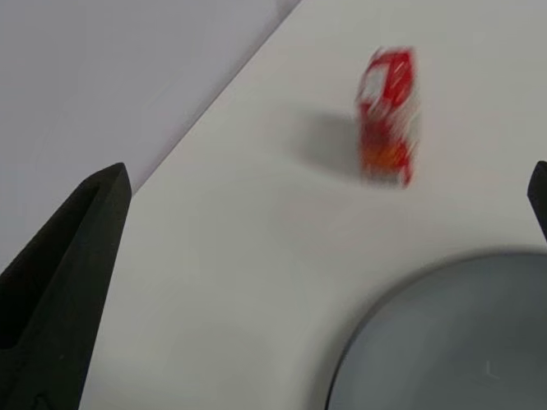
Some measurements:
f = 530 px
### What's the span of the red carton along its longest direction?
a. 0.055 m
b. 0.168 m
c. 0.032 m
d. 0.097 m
d

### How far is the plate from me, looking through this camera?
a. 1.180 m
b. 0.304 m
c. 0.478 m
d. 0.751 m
b

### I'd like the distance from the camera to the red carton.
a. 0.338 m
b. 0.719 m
a

